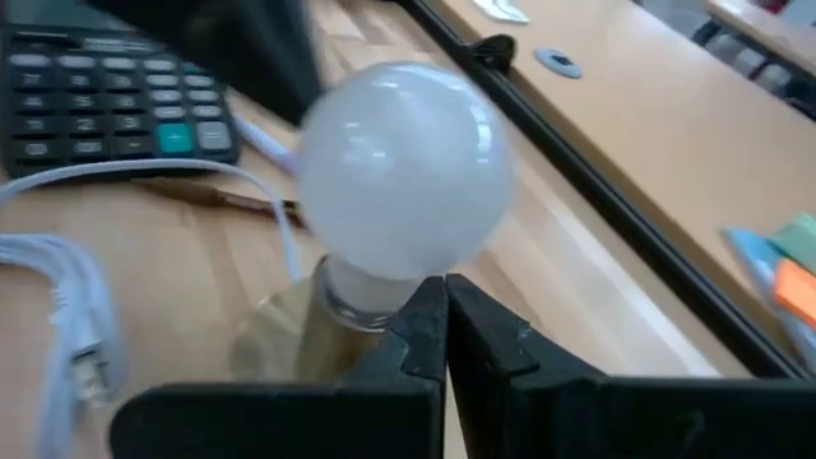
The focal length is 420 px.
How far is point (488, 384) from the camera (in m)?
0.068
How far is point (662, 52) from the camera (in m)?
0.803
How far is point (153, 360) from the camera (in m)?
0.184
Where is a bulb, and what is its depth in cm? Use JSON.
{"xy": [406, 172], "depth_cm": 10.5}
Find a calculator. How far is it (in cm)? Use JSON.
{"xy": [109, 101], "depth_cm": 24.7}
